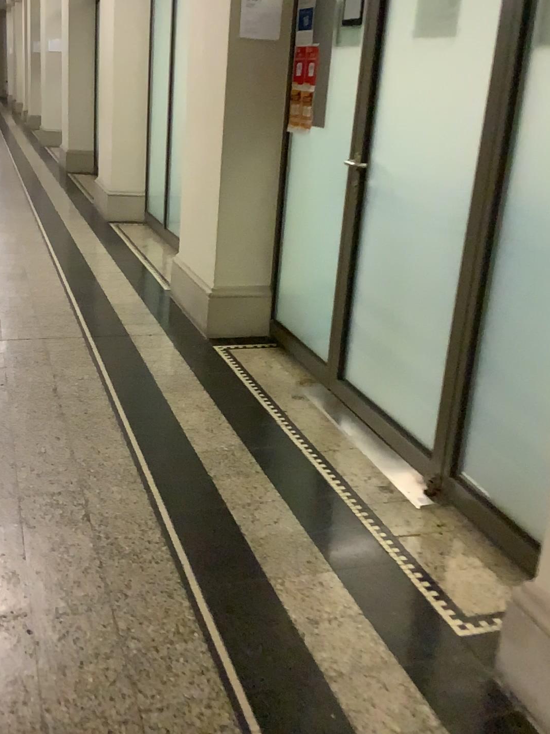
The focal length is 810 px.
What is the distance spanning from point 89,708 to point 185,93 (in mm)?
3512

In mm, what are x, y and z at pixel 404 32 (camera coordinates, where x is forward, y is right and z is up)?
(3062, 498, 1283)

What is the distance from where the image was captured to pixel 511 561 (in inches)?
97.7

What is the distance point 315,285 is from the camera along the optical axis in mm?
4149

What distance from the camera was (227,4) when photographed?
3.94m

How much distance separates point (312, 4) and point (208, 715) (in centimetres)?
314

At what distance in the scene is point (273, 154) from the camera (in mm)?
4104

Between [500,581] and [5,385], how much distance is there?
7.01 ft

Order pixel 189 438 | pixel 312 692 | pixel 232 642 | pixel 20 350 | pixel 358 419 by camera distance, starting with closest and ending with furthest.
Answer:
1. pixel 312 692
2. pixel 232 642
3. pixel 189 438
4. pixel 358 419
5. pixel 20 350

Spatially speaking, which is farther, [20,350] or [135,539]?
[20,350]

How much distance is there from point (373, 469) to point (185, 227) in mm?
2265

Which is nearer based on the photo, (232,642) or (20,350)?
(232,642)

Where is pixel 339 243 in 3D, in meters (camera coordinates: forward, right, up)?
(3.51, 0.28, 0.54)

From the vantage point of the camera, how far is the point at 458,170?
271cm

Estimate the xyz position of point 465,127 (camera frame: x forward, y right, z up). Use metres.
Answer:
(2.64, 0.62, 0.78)

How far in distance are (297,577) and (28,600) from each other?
2.38 ft

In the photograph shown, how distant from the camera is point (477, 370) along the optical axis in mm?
2732

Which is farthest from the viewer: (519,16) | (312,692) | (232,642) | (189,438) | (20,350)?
(20,350)

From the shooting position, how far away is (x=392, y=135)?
3.20m

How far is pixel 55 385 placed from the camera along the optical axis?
3.48m

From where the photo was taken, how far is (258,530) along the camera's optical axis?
2.54 metres

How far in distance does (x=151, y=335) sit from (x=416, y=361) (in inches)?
65.3
